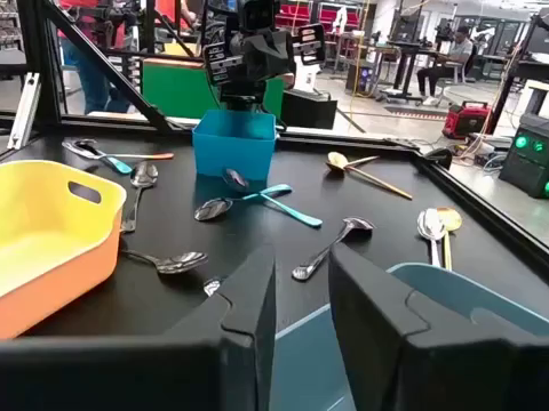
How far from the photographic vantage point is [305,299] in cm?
33.7

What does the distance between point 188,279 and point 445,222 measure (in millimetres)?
345

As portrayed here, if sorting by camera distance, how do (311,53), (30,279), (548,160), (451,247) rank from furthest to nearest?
1. (548,160)
2. (311,53)
3. (451,247)
4. (30,279)

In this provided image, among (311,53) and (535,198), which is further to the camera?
(535,198)

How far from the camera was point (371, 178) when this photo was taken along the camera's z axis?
0.634 metres

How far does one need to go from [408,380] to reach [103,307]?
287mm

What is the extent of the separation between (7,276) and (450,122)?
4187 millimetres

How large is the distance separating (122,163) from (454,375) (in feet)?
1.959

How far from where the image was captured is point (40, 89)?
2.214ft

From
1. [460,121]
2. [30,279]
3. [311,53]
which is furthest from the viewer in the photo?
[460,121]

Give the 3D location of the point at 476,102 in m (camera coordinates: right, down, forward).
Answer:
(2.059, -1.058, 3.855)

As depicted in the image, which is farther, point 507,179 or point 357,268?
point 507,179

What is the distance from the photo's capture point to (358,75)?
4.410 meters

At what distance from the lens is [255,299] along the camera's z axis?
0.071 m

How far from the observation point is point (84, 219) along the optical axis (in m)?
0.358

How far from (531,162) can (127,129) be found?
3.164m

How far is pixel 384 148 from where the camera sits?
0.785 meters

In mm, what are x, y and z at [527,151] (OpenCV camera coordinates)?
(1973, -424, 2952)

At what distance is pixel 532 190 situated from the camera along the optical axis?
2919 millimetres

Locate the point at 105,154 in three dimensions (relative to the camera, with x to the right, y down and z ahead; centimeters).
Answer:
(-27.7, -8.4, 59.7)

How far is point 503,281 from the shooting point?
407 millimetres

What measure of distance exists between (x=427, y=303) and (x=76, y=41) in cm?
75.6

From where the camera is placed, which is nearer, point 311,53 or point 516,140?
point 311,53
